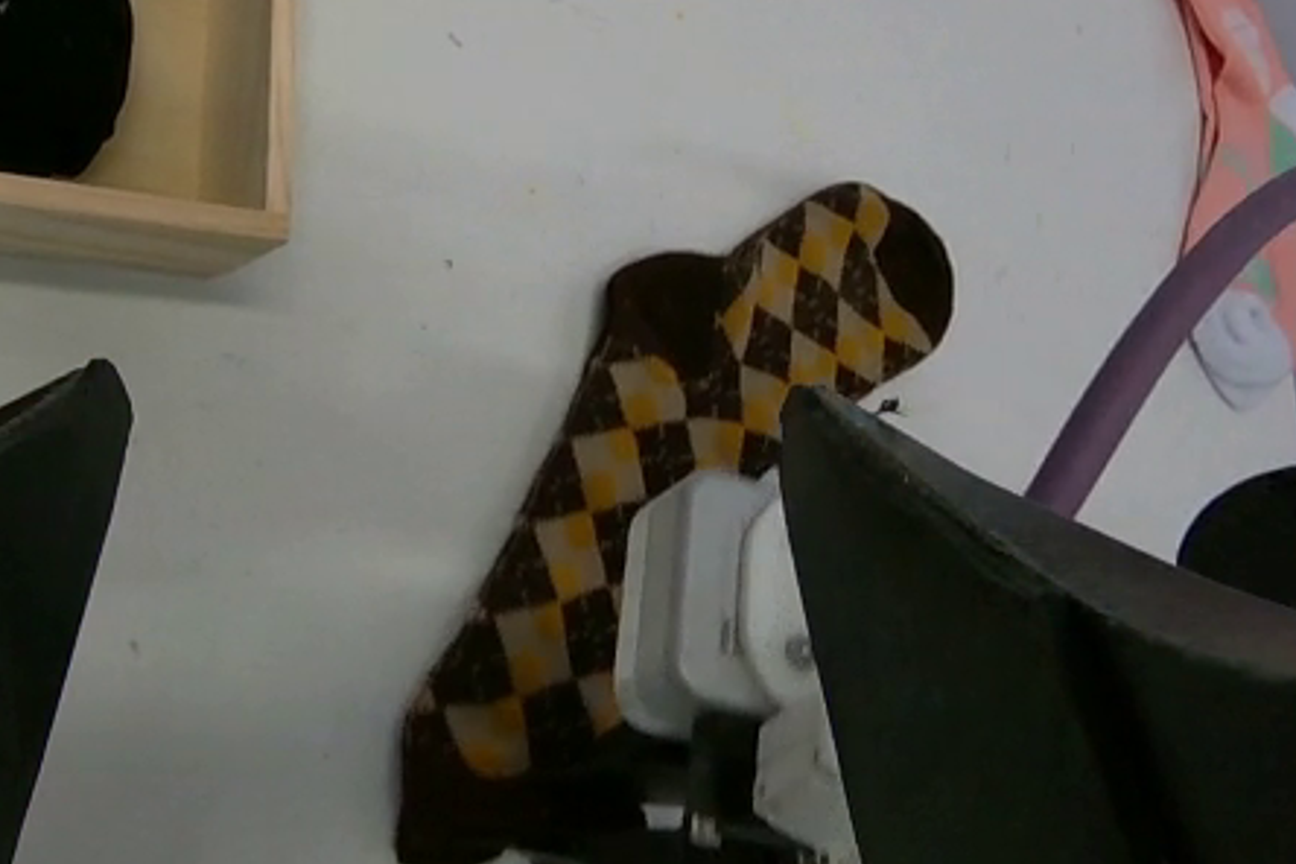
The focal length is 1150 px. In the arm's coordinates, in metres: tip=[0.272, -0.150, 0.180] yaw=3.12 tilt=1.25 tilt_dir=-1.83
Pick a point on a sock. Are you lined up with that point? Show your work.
Sock: at (521, 754)
Where the gripper would land if lowered straight down: (75, 491)
Error right in the image ≈ 0.128 m
Error up in the image ≈ -0.066 m
Image right, in the arm's axes = (cos(yaw), sin(yaw)) = (cos(3.12), sin(3.12)) = (-1.000, 0.022)
Image up, in the arm's axes = (-sin(yaw), cos(yaw)) = (-0.022, -1.000)
Move = error right × image right + error up × image up = 0.128 × (-1.000, 0.022) + (-0.066) × (-0.022, -1.000) = (-0.127, 0.069) m
New position = tip + move = (0.272, -0.150) + (-0.127, 0.069) = (0.145, -0.081) m
Distance to move = √((-0.127)² + 0.069²) = 0.145 m
Lined up (within 0.02 m)? 0.145 ≥ 0.02, so no
